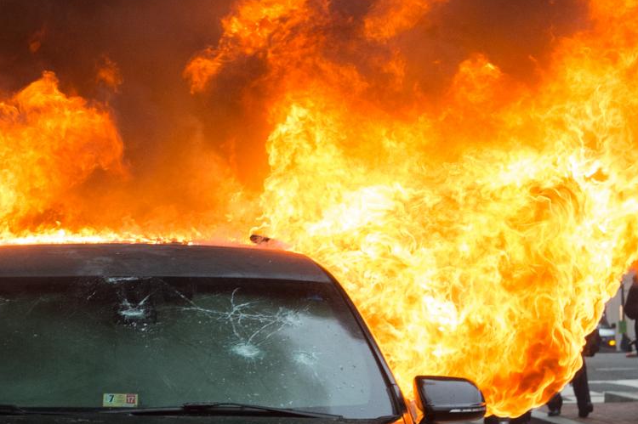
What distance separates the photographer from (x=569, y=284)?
9012 millimetres

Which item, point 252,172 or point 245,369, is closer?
point 245,369

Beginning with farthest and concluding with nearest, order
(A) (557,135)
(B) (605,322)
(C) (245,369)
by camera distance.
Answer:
(B) (605,322), (A) (557,135), (C) (245,369)

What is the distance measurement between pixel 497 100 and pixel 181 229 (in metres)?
2.37

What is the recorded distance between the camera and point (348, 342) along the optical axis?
5.90m

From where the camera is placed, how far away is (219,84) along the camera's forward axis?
407 inches

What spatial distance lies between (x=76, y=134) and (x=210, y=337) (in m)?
5.04

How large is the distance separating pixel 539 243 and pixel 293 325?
11.0 feet

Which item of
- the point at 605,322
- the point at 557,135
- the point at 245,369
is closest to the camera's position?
the point at 245,369

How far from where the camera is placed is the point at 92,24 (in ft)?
35.0

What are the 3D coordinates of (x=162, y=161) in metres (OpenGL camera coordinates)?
(-0.98, 0.31, -10.93)

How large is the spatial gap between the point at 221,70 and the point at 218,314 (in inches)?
181

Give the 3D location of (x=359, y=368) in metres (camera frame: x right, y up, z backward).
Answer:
(0.13, -0.51, -5.75)

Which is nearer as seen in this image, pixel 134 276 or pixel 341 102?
pixel 134 276

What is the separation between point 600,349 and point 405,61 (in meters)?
27.2

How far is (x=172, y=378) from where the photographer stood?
18.2 ft

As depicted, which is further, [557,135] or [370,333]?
[557,135]

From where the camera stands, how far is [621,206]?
372 inches

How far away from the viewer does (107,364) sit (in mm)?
5573

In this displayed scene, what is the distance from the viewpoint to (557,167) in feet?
30.3

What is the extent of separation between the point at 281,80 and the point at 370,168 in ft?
3.10

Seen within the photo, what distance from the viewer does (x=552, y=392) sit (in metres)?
9.24

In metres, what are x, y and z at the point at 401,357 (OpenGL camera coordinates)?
(0.41, -0.73, -8.78)
